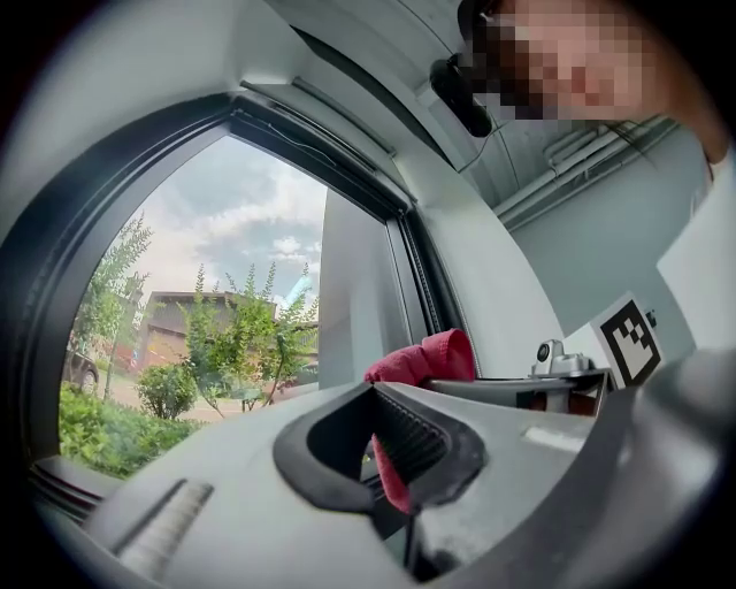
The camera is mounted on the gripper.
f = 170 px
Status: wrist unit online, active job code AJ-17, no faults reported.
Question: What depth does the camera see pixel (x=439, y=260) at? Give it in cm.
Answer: 54.1 cm

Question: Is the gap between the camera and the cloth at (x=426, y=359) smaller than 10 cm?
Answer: no

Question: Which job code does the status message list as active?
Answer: The active job code is AJ-17.

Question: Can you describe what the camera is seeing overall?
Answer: This is a wide, fisheye view from a gripper inside a room, with a large dark-framed window looking out on bushes, a building and a cloudy sky. A pinkish-red cloth-like item is near the gripper's dark fingers. A person with a pixelated face is at the upper right, near a black-and-white square marker on the wall side.

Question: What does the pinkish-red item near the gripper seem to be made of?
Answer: Soft fabric

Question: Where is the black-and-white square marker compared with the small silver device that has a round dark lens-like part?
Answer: The marker is next to the silver device, just to its right.

